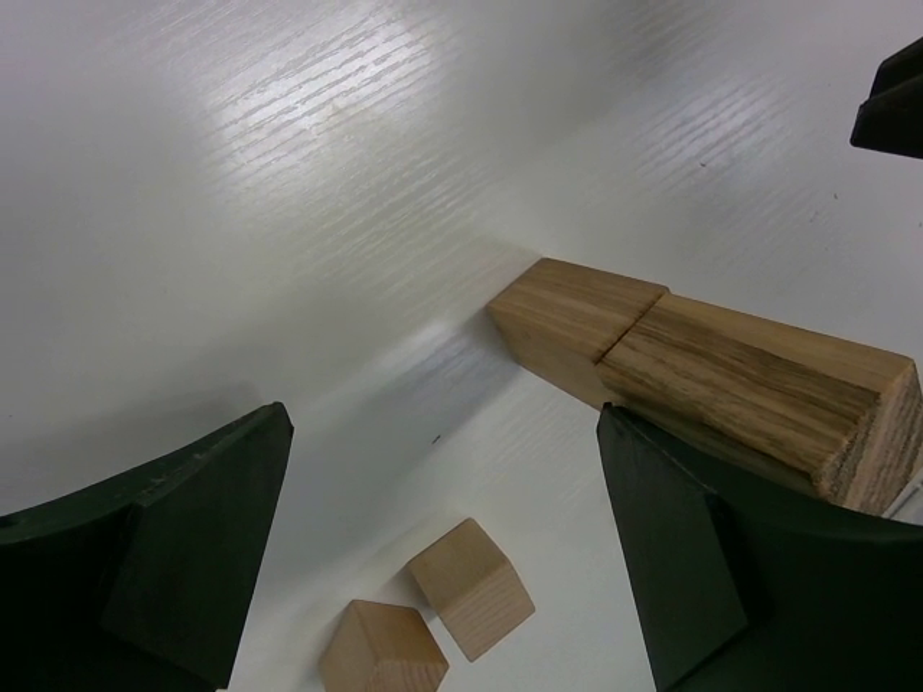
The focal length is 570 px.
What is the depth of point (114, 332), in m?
0.146
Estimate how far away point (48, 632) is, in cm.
6.6
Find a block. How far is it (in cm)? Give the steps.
Pixel: (472, 587)
Edges: (439, 540), (506, 635)
Size in the image = √((506 − 439)² + (635 − 540)²) = 116 px
Actual size ≈ 4.0 cm
Distance from the camera = focal length × actual size ÷ size in the image = 570 × 4.0 ÷ 116 = 19.7 cm
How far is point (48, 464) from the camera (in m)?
0.147
